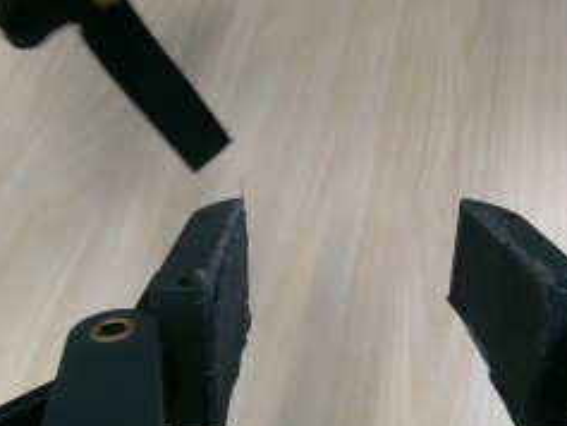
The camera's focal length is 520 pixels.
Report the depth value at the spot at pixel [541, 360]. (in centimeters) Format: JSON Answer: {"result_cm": 7}
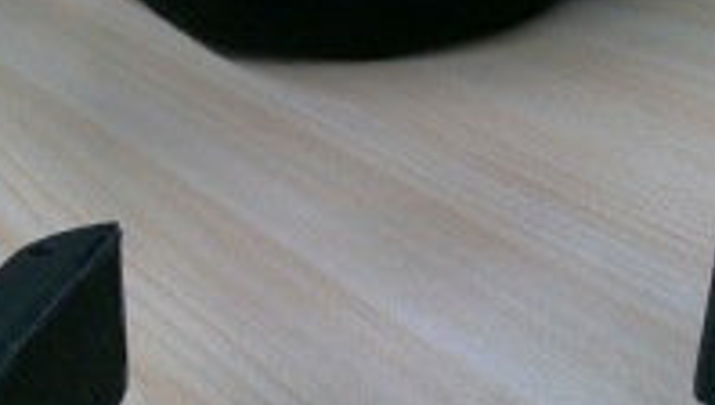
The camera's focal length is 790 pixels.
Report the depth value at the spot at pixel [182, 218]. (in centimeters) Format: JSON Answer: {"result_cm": 18}
